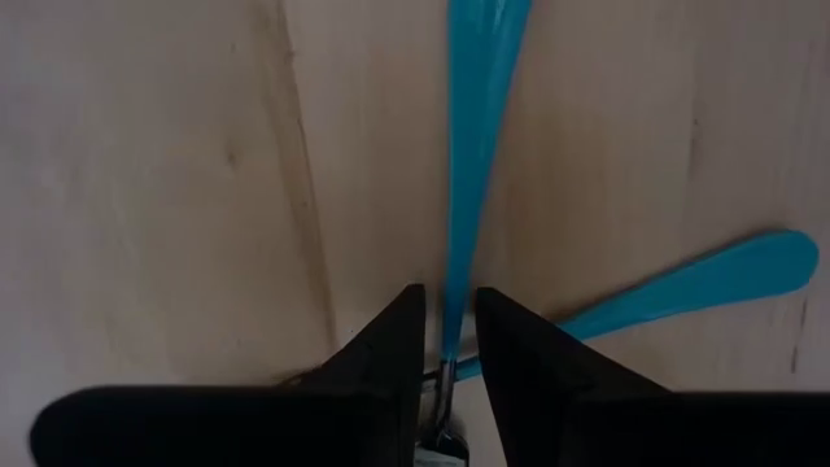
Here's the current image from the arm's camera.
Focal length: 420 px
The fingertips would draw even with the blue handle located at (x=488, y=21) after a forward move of 0.007 m.
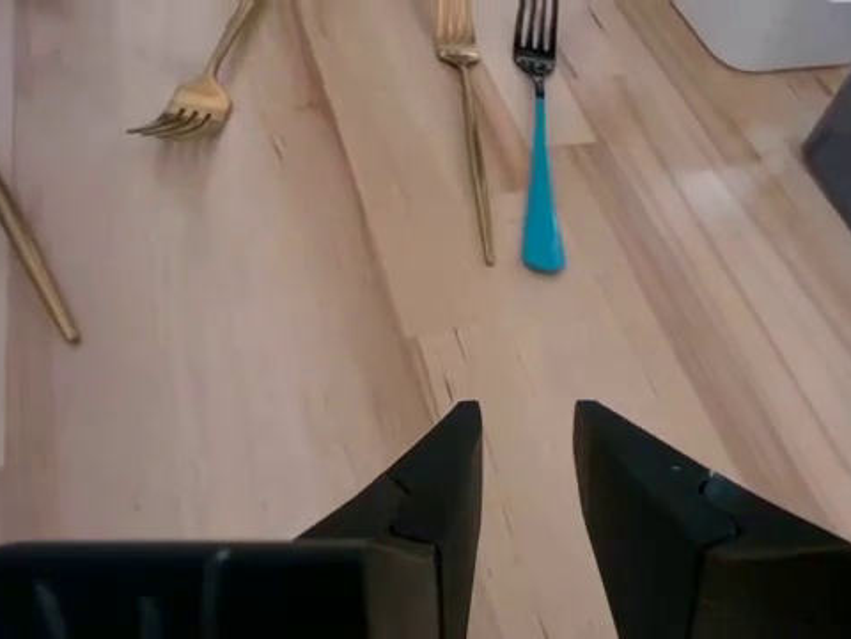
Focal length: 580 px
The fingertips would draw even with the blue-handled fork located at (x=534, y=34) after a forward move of 0.294 m.
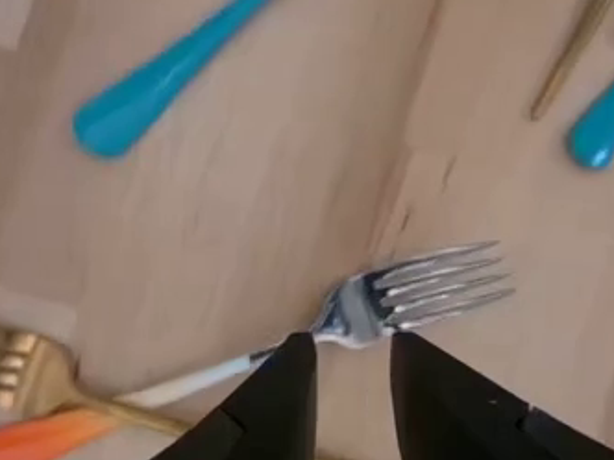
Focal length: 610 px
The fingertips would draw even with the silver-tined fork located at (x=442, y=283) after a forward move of 0.112 m.
